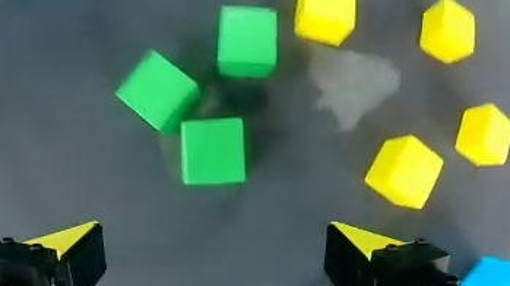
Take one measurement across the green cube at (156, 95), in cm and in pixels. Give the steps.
Actual span ≈ 2.9 cm
Endpoints: (141, 115), (178, 69)
Span in pixels = √((178 - 141)² + (115 - 69)²) = 59 px
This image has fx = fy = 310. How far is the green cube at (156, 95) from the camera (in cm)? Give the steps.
Distance from the camera = focal length · actual span / span in pixels = 310 · 2.9 / 59 = 15.2 cm
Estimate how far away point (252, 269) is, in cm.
16.0
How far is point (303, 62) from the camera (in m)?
0.175
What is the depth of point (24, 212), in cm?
16.7
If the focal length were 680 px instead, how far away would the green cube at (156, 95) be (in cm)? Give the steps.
Distance from the camera = focal length · actual span / span in pixels = 680 · 2.9 / 59 = 33.4 cm
